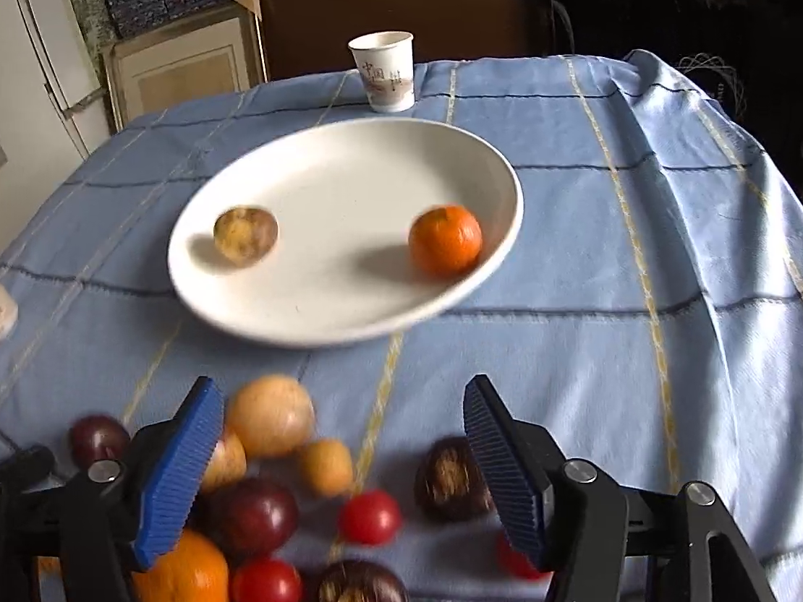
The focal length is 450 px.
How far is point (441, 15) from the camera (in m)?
1.100
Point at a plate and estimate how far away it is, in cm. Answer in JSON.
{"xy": [343, 189], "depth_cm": 37.6}
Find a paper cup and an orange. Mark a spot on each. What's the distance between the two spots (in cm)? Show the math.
Paper cup: pixel (384, 55), depth ~ 44.3 cm
Orange: pixel (444, 235), depth ~ 25.3 cm
Offset across the image ~ 21.3 cm
Depth offset = 44.3 - 25.3 = 19.0 cm
Distance = sqrt(offset across the image**2 + depth offset**2) = sqrt(21.3**2 + 19.0**2) = 28.5 cm
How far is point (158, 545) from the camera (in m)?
0.068
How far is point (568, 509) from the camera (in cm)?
6.8
